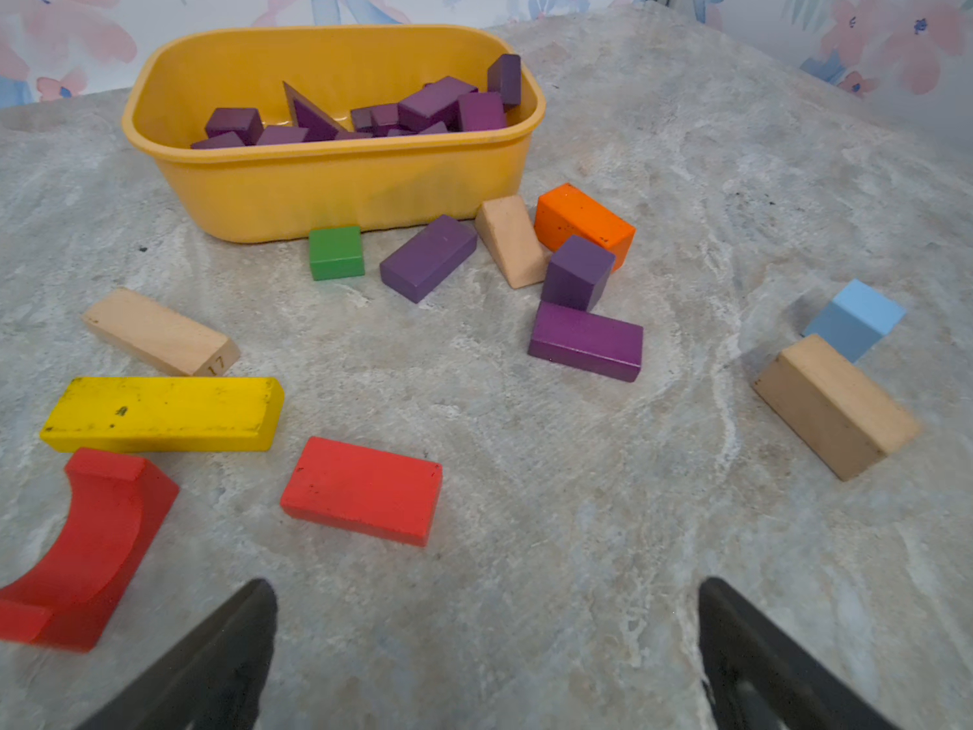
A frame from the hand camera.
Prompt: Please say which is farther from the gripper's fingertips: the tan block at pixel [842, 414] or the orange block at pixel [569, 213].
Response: The orange block.

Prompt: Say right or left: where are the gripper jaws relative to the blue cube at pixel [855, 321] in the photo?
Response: Left.

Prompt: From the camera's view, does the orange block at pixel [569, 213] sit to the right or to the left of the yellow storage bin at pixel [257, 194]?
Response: Right.

